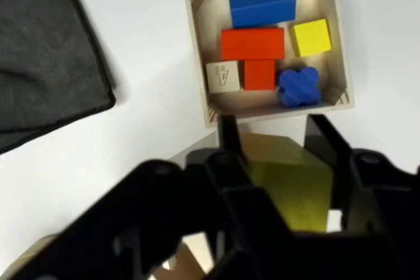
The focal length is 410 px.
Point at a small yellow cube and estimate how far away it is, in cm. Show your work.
Location: (312, 38)
Edge pixels: (294, 42), (329, 35)
Span in the image = √((329 - 294)² + (42 - 35)²) = 36 px
True span ≈ 3.4 cm
Depth = focal length · true span / span in the image = 410 · 3.4 / 36 = 38.7 cm
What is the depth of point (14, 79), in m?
0.424
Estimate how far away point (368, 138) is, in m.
0.424
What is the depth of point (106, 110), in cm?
44.2
